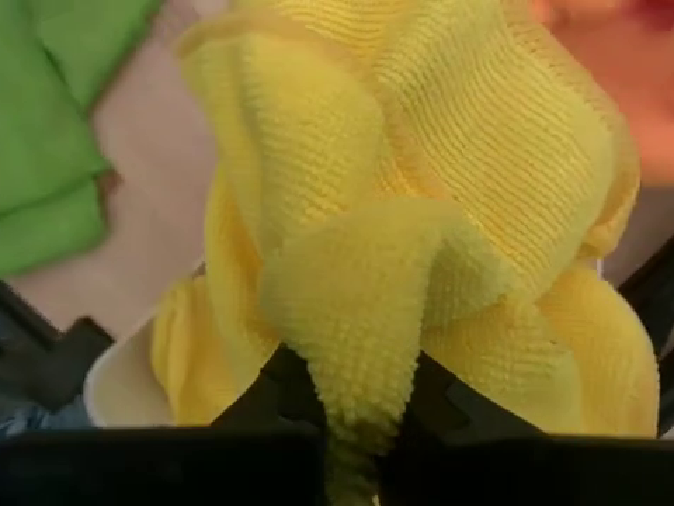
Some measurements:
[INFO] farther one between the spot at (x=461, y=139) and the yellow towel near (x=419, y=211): the spot at (x=461, y=139)
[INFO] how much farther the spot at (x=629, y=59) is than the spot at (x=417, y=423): 151 millimeters
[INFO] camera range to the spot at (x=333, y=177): 85 millimeters
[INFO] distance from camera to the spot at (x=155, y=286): 259 millimeters
